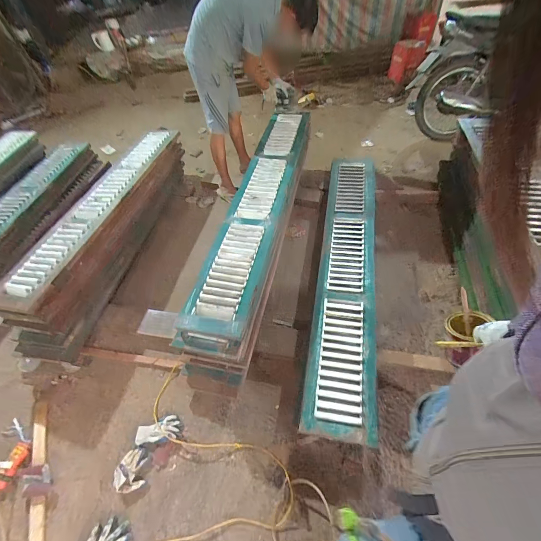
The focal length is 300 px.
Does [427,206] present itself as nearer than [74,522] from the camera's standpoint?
No

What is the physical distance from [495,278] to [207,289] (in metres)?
1.499

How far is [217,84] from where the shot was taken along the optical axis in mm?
1844

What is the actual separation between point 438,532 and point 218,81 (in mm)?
2156

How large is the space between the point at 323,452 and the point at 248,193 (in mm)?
1254

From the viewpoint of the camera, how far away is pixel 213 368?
1238 mm

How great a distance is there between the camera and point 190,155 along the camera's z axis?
2484 millimetres

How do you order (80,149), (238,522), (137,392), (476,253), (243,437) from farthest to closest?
(80,149) → (476,253) → (137,392) → (243,437) → (238,522)

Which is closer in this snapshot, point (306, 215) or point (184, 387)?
point (184, 387)

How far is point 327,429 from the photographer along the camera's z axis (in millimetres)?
1051

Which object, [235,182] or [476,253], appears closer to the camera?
[476,253]

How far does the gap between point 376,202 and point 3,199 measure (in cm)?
241.6

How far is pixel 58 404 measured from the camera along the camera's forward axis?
1336 millimetres

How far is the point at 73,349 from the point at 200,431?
0.746 m

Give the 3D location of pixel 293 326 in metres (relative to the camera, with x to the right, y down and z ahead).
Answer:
(0.114, 0.281, 1.480)

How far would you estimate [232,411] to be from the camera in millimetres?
1275

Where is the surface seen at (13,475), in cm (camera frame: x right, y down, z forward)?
(-99.4, 79.1, 114.1)

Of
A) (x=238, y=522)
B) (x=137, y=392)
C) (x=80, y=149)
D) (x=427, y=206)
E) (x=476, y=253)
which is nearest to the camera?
(x=238, y=522)

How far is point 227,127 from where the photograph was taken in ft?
6.765

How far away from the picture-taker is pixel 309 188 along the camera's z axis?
79.82 inches

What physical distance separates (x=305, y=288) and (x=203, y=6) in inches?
61.97

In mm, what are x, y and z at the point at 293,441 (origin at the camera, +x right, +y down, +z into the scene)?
(94, 688, 1190)

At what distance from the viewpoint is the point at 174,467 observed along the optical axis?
3.810 feet
